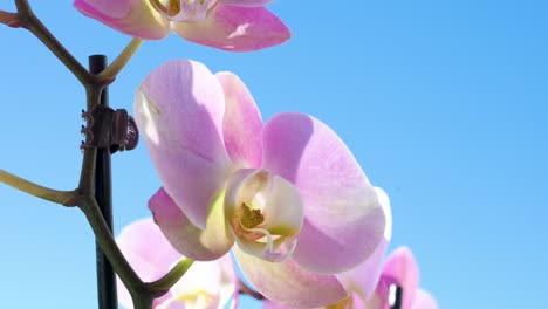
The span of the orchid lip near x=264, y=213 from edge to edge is two centimetres.
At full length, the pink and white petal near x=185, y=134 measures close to four centimetres.
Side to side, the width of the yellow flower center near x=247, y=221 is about one centimetre.
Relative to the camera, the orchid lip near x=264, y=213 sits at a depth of thirty-seven centimetres.
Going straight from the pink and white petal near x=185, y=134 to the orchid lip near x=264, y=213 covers four centimetres.
